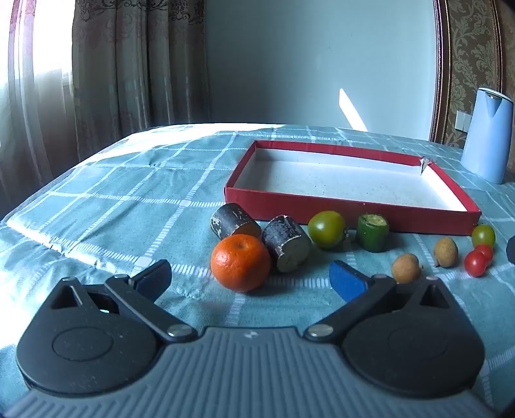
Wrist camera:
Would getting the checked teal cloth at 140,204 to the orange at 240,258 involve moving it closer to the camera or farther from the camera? closer
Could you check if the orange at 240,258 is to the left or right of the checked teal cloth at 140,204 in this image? right
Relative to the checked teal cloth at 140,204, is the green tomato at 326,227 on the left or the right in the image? right
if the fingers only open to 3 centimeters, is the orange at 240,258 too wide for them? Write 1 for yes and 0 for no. 1
